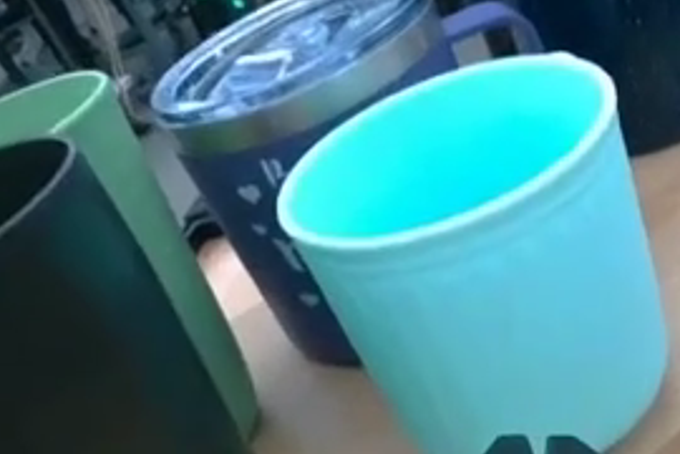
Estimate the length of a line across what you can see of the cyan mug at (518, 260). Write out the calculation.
Real span ≈ 7.8 cm
Opposite edges: (330, 305), (647, 231)
Apparent span = √((647 − 330)² + (305 − 231)²) = 326 px
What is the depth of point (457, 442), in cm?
21.7
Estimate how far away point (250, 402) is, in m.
0.284
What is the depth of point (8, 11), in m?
4.604
